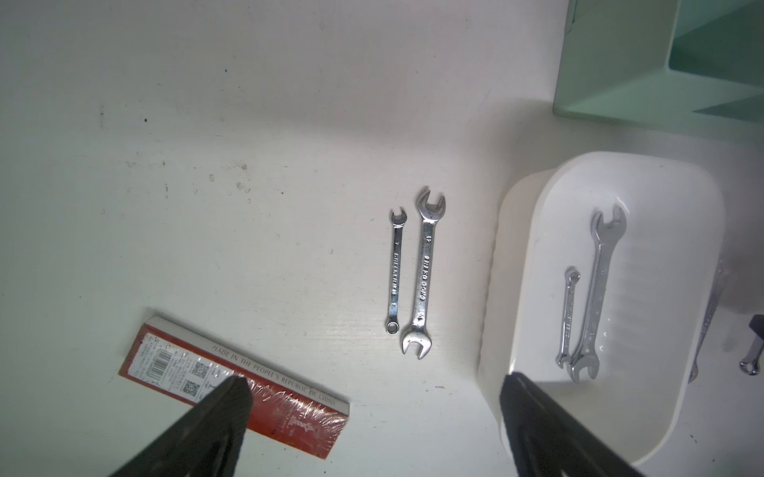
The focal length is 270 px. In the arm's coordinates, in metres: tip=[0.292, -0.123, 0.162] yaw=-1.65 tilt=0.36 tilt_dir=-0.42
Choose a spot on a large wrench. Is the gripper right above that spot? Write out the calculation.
Large wrench: at (415, 335)
Going straight down, the gripper lands at: (358, 270)
Offset right in the image ≈ 0.055 m
Offset up in the image ≈ -0.061 m
Image right, in the arm's axes = (cos(yaw), sin(yaw)) = (cos(-1.65), sin(-1.65)) = (-0.079, -0.997)
Image up, in the arm's axes = (-sin(yaw), cos(yaw)) = (0.997, -0.079)
Move = offset right * image right + offset up * image up = 0.055 * (-0.079, -0.997) + (-0.061) * (0.997, -0.079) = (-0.065, -0.050) m
New position = tip + move = (0.292, -0.123) + (-0.065, -0.050) = (0.227, -0.173) m
Length of the move = sqrt((-0.065)^2 + (-0.050)^2) = 0.082 m
Lined up (within 0.02 m)? 0.082 >= 0.02, so no
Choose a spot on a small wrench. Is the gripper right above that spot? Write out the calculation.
Small wrench: at (396, 219)
Going straight down, the gripper lands at: (358, 270)
Offset right in the image ≈ 0.036 m
Offset up in the image ≈ 0.044 m
Image right, in the arm's axes = (cos(yaw), sin(yaw)) = (cos(-1.65), sin(-1.65)) = (-0.079, -0.997)
Image up, in the arm's axes = (-sin(yaw), cos(yaw)) = (0.997, -0.079)
Move = offset right * image right + offset up * image up = 0.036 * (-0.079, -0.997) + 0.044 * (0.997, -0.079) = (0.041, -0.039) m
New position = tip + move = (0.292, -0.123) + (0.041, -0.039) = (0.333, -0.162) m
Length of the move = sqrt(0.041^2 + (-0.039)^2) = 0.057 m
Lined up (within 0.02 m)? 0.057 >= 0.02, so no
